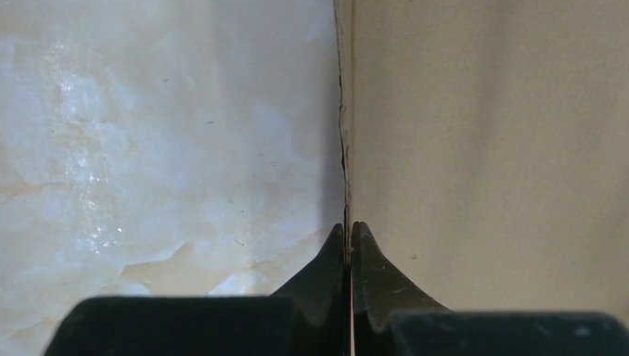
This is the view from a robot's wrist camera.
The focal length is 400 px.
Determine whether point x=103, y=289 is located at a distance greater than 20 in from the camera. Answer: no
Along the optical axis, what's the offset from point x=122, y=306 to point x=152, y=47? Answer in a sentence. Answer: Point x=152, y=47 sits 4.2 in further back.
Please give distance of point x=493, y=199 from point x=122, y=306. Tell me briefly. Answer: Roughly 6.8 in.
Point x=34, y=257 is it farther from camera than point x=579, y=259? Answer: no
Point x=493, y=199 is how far from the camera? Tell me briefly. Answer: Maybe 7.0 in.
Checking: how far is point x=537, y=69 from my camera right now? Tell me briefly. Answer: Estimated at 6.1 in.
What is the true 3D distance from point x=34, y=257 to point x=152, y=47? Tell me briefly. Answer: About 3.7 in.
